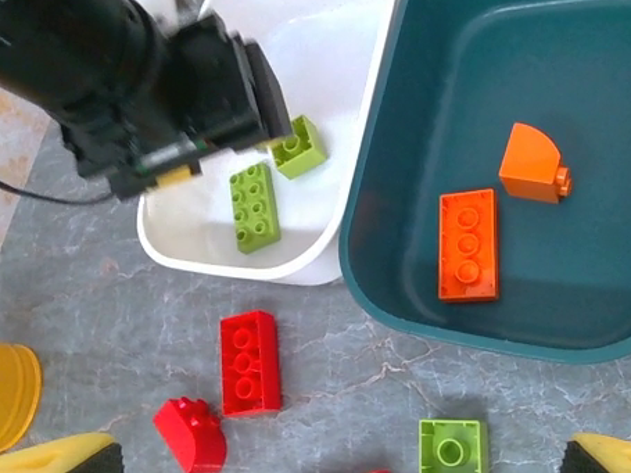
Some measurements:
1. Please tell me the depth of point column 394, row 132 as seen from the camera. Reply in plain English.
It's roughly 0.319 metres from the lens.
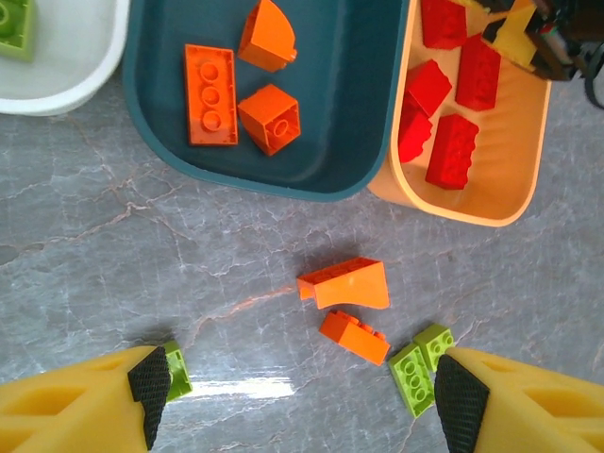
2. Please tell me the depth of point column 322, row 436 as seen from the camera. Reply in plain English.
It's roughly 0.318 metres from the lens.
